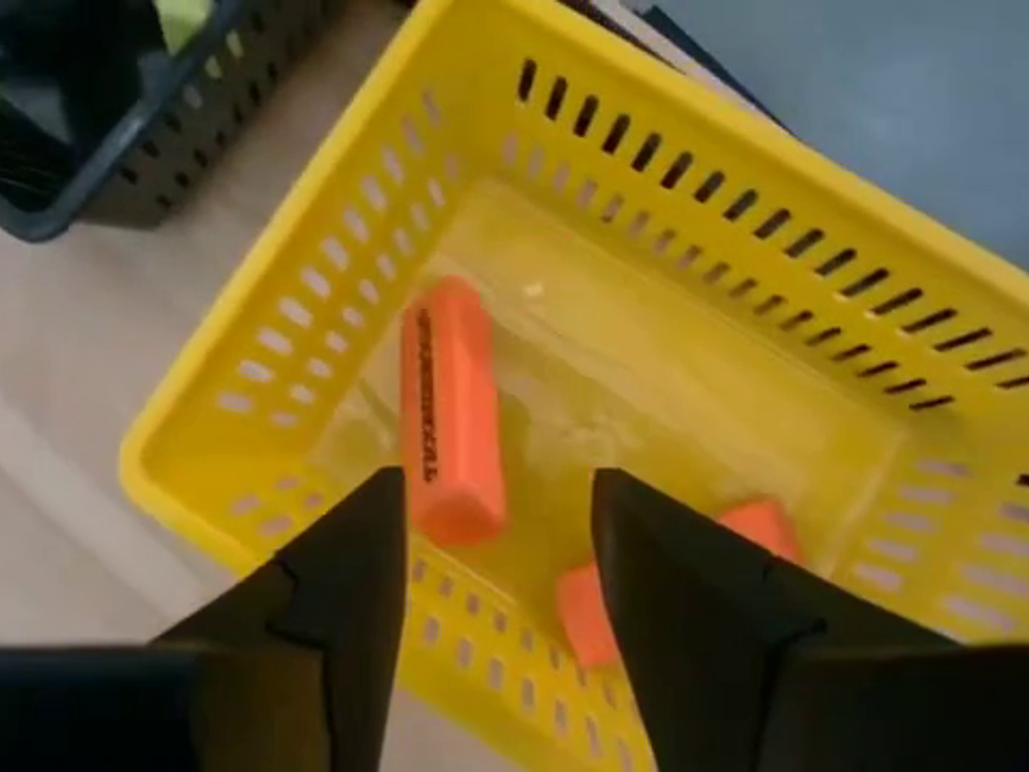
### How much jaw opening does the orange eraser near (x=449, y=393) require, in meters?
It measures about 0.021 metres.

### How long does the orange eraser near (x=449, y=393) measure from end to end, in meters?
Roughly 0.061 metres.

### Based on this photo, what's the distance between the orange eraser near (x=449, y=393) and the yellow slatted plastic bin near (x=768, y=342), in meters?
The distance is about 0.082 metres.

